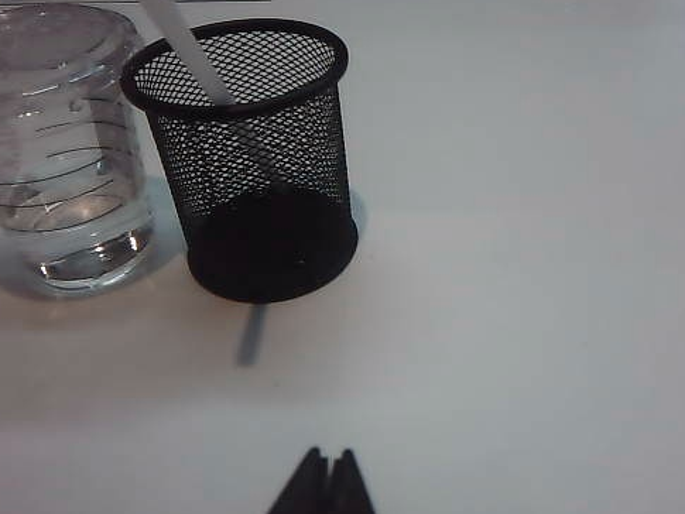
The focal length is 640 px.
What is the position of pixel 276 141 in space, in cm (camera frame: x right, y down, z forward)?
(-2.6, -4.5, 25.3)

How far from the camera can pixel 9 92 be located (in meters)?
0.236

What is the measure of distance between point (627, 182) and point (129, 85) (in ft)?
0.852

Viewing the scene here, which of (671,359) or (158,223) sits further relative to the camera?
(158,223)

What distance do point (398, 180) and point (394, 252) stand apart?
2.48 inches

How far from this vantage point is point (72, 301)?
0.308 m

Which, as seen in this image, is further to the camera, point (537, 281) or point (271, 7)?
point (271, 7)

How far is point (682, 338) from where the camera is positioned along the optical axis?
10.34 inches

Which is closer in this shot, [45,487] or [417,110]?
[45,487]

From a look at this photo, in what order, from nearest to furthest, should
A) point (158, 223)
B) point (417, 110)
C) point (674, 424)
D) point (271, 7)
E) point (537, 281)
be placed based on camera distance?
point (674, 424) < point (537, 281) < point (158, 223) < point (417, 110) < point (271, 7)

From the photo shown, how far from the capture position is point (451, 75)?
0.462 m

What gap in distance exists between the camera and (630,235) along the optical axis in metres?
0.313

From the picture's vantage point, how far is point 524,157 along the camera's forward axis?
374mm

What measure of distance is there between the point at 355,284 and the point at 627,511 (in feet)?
0.478

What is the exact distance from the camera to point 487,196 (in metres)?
0.347

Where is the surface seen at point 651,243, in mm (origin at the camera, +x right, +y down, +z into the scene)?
(153, -6, 308)

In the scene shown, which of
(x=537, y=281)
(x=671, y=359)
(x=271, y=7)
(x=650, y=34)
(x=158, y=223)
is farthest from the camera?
(x=271, y=7)

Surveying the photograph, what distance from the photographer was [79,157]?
26.8cm

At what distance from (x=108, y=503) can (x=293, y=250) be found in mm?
120

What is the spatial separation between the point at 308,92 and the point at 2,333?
0.173 metres

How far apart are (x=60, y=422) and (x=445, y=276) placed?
17.0 centimetres

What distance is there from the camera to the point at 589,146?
378mm

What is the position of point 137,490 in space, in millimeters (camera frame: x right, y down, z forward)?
(-70, 80, 233)
